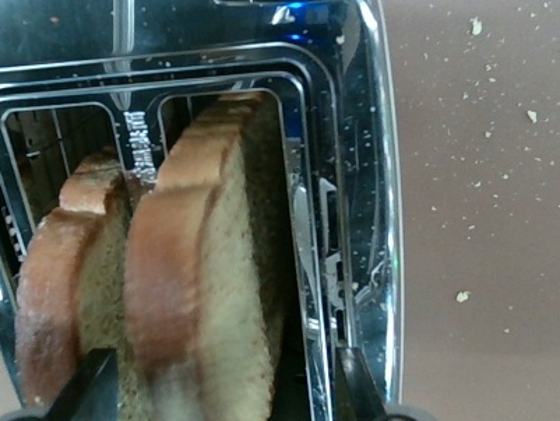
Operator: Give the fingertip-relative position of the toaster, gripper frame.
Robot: The toaster is 1.6 inches to the left, 4.0 inches up and 0.1 inches back.
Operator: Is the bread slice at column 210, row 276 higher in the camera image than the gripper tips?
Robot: Yes.
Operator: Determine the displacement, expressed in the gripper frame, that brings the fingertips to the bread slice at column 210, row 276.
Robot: Move the gripper 0.1 inches to the left, 1.4 inches up and 0.8 inches back.
